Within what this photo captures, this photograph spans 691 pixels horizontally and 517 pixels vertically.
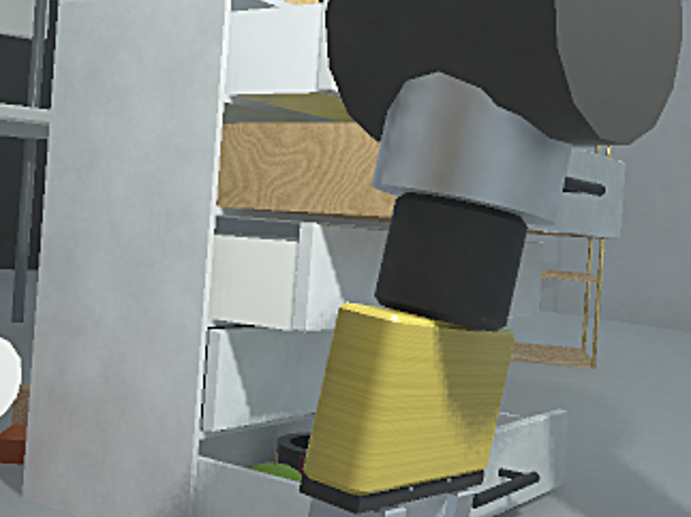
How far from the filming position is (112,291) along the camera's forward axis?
0.829m

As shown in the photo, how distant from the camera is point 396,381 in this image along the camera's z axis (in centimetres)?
32.1

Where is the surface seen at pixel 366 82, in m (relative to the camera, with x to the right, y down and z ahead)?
(0.008, -0.067, 0.367)

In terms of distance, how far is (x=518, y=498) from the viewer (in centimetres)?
98.1

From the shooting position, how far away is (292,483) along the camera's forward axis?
734mm

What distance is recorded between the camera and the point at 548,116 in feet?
1.083

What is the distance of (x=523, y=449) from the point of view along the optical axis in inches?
38.63

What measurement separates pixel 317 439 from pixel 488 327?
0.076 metres

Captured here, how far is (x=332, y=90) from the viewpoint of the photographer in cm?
72.3

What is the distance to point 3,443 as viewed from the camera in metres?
0.998

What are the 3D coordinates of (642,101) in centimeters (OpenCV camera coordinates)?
(10.6, -5.6, 35.1)

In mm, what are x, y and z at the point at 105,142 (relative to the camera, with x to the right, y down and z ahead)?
(-209, -102, 837)

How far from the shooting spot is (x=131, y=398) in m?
0.813
